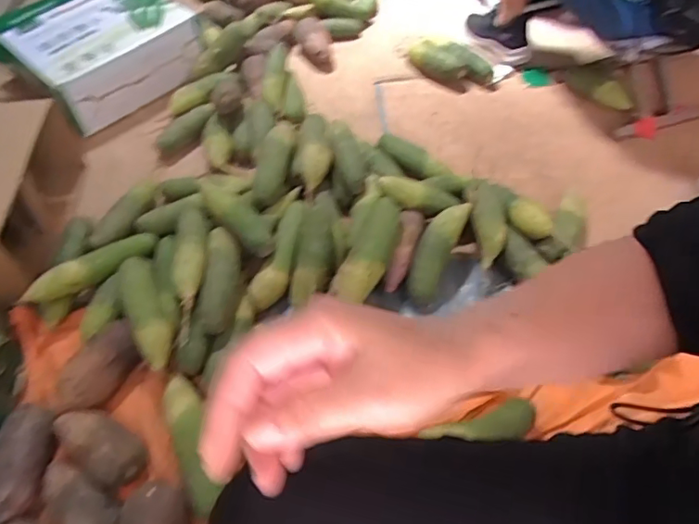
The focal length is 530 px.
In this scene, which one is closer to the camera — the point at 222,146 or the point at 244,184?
the point at 244,184

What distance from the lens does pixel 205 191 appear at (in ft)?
3.147

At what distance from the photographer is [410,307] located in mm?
902

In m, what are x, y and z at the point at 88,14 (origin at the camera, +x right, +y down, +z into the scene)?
(-0.622, -0.591, 1.252)

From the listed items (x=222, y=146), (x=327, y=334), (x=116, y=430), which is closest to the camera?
(x=327, y=334)

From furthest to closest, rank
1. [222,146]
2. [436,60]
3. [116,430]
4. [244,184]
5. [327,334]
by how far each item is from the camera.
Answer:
[436,60] > [222,146] > [244,184] > [116,430] > [327,334]

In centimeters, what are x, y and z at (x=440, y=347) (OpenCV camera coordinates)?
(4.3, 4.1, 24.8)

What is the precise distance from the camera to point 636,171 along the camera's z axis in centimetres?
110.0

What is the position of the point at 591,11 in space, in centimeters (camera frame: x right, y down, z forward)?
(47.1, -48.7, 102.0)

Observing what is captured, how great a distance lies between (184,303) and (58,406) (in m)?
0.227

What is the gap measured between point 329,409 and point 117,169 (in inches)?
43.69

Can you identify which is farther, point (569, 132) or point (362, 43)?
point (362, 43)

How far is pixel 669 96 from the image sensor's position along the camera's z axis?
4.002 ft

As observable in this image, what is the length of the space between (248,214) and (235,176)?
163 millimetres

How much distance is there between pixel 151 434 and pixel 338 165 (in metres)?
0.564

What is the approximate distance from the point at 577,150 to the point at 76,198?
3.494 feet

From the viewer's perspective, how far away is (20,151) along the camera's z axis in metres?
0.921

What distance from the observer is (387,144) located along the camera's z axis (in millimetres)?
1081

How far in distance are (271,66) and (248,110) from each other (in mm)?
160

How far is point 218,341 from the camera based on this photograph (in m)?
0.819

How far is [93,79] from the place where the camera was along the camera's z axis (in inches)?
44.98

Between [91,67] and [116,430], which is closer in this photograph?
[116,430]

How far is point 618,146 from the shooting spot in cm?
113.8
